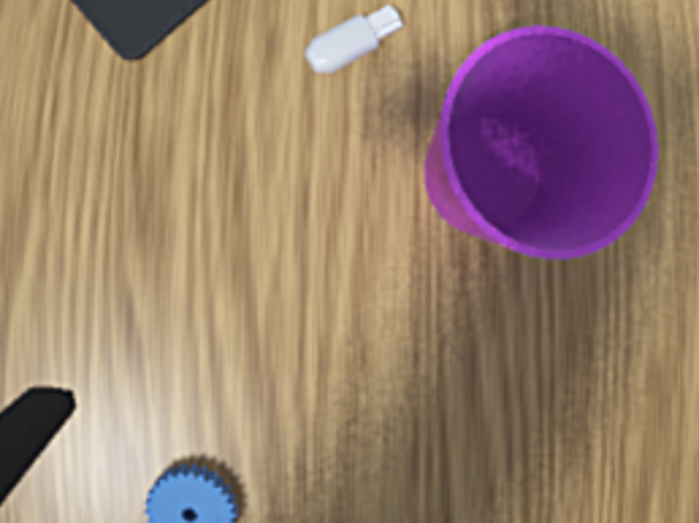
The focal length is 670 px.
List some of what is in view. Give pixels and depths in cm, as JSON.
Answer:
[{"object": "gear", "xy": [177, 513], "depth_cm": 28.3}, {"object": "cup", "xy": [543, 144], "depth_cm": 30.2}, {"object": "plug", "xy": [350, 39], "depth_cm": 29.4}]

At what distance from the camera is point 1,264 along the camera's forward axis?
29.1 centimetres

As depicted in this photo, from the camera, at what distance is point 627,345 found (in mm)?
320

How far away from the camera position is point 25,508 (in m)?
0.291

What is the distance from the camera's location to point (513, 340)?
314 millimetres

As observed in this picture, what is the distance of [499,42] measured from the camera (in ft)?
0.733

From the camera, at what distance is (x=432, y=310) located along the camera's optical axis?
1.019ft

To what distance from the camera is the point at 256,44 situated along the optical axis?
30.4 centimetres

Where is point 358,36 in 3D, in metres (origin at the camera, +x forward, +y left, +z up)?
(0.294, -0.003, 0.103)

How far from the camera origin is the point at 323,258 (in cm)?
30.6

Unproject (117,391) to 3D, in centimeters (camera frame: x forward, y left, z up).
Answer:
(29.6, 10.7, -6.3)
